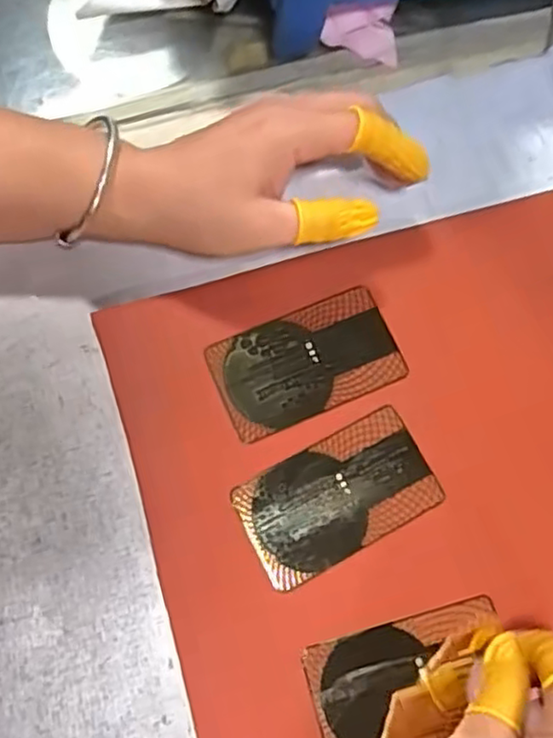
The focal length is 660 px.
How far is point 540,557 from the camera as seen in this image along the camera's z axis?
1.022 feet

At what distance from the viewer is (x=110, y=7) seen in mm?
345

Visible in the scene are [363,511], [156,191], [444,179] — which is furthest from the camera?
[444,179]

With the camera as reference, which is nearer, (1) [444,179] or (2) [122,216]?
(2) [122,216]

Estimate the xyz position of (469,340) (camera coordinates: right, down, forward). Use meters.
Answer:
(0.090, -0.015, 0.330)

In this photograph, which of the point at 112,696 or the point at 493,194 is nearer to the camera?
the point at 112,696

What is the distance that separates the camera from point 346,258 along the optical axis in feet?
1.076

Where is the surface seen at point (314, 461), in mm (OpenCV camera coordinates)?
(15, 40, 304)

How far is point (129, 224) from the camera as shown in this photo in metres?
0.285

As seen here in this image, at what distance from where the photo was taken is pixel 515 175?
0.359m

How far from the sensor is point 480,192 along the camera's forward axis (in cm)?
35.2

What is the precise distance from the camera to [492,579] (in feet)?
0.998

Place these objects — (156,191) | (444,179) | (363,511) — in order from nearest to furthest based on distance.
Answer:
(156,191)
(363,511)
(444,179)

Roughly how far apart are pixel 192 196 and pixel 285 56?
13.5 cm

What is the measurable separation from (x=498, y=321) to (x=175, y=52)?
0.745 ft

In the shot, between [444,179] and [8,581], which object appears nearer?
[8,581]

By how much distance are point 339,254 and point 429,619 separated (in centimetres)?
16.9

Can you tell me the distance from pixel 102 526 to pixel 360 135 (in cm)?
20.1

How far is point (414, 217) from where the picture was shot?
0.341 m

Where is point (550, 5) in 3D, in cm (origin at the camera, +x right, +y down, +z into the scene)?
(15.4, -20.9, 38.6)

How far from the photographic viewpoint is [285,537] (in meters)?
0.293

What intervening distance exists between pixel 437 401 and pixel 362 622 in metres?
0.103

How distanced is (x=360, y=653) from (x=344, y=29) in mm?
311
